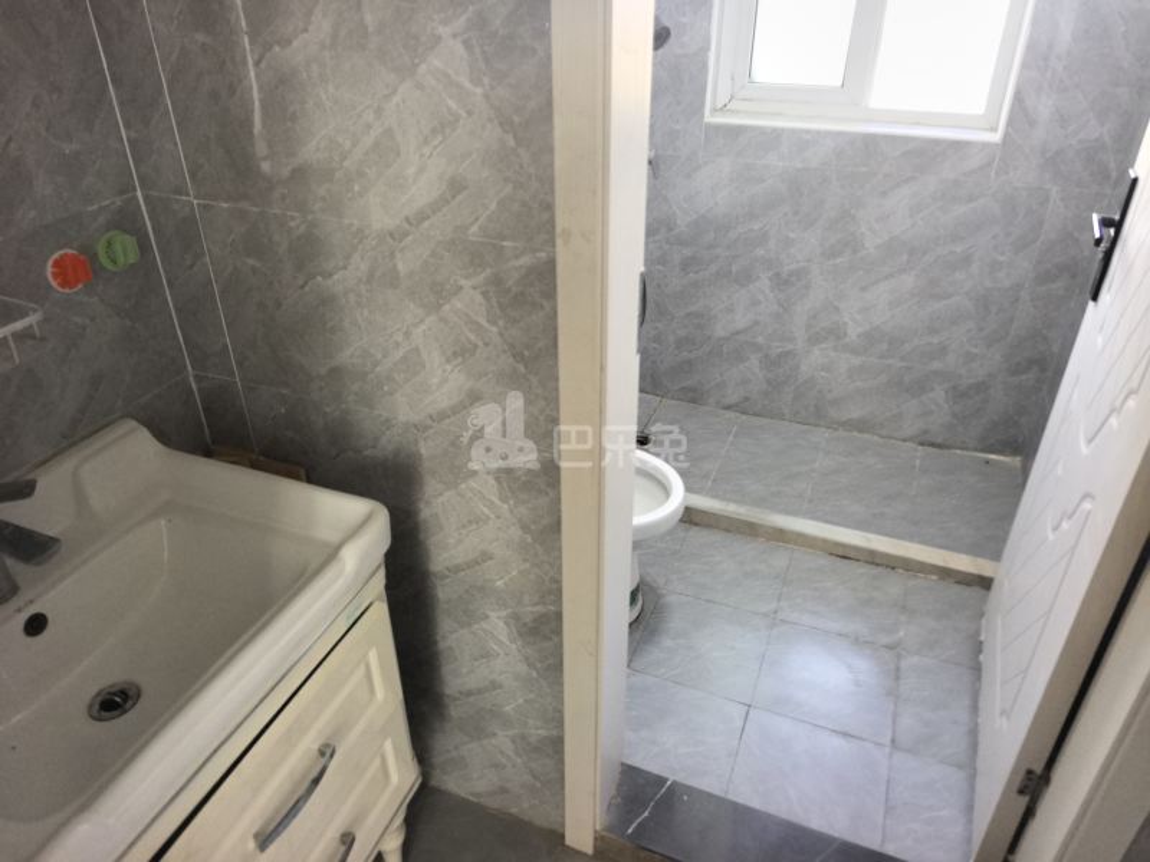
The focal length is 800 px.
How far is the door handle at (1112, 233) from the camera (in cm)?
147.3
